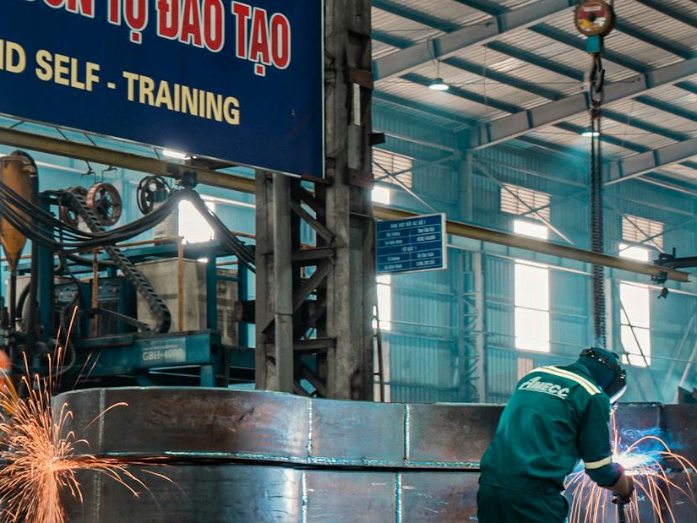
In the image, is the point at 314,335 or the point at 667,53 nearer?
the point at 314,335

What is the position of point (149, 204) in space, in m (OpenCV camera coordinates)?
(-1.85, -0.54, 15.43)

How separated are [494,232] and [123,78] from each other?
8.64 meters

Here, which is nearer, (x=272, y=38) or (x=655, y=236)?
(x=272, y=38)

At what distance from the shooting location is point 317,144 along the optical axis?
9380 mm

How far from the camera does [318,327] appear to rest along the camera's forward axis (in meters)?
9.53

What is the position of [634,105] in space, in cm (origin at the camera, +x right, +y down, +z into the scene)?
(569, -311, 3319)

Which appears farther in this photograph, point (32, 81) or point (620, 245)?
point (620, 245)

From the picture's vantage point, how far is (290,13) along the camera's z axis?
9297 mm

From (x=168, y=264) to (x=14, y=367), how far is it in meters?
1.63

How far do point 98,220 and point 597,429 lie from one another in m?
7.90

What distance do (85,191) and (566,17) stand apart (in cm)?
1524

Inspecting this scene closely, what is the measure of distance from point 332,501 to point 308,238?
361 centimetres

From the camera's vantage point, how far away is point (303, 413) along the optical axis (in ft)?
24.1

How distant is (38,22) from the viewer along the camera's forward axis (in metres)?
8.02

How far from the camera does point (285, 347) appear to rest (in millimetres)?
9379

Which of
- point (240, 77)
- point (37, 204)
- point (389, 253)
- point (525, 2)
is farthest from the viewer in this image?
point (525, 2)

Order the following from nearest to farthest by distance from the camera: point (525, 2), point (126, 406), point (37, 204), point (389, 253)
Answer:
point (126, 406) → point (389, 253) → point (37, 204) → point (525, 2)

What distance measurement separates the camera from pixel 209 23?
8.88 metres

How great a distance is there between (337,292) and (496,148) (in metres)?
25.7

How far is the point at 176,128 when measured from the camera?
8.64 m

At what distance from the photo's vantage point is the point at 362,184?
9.61 m

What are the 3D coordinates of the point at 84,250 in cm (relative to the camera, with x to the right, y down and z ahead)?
(-210, -9, 1314)
